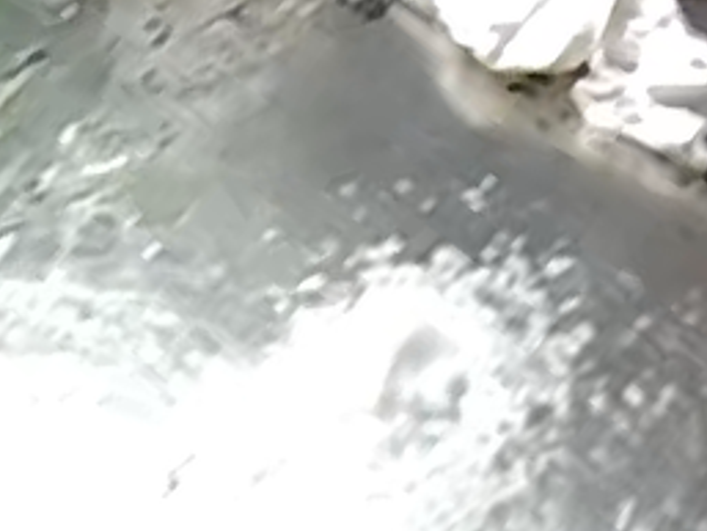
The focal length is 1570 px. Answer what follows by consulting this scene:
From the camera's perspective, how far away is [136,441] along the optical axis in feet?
0.976

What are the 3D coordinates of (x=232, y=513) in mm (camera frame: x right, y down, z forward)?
(-22, 45, 287)

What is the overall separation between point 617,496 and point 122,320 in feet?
0.335

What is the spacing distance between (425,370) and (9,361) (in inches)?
3.19

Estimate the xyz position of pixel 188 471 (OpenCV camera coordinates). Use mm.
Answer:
(-30, 38, 293)

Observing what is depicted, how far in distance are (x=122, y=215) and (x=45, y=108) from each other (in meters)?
0.035

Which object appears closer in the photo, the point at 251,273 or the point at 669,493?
the point at 669,493

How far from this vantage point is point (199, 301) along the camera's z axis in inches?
12.36

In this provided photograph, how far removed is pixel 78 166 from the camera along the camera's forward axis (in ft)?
1.091

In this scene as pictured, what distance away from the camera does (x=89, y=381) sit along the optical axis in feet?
1.002

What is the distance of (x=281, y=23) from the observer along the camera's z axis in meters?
0.359

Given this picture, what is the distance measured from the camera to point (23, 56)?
1.150ft

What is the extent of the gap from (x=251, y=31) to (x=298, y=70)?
16mm

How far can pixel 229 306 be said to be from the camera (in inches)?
12.31

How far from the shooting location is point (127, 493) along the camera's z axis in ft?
0.956

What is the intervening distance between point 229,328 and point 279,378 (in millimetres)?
15

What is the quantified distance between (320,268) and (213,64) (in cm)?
6.1

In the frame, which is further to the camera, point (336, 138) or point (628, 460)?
point (336, 138)

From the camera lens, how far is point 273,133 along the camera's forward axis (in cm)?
33.8

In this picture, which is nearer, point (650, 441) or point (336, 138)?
point (650, 441)

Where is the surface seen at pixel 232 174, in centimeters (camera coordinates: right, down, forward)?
(-2.5, -1.9, 33.1)
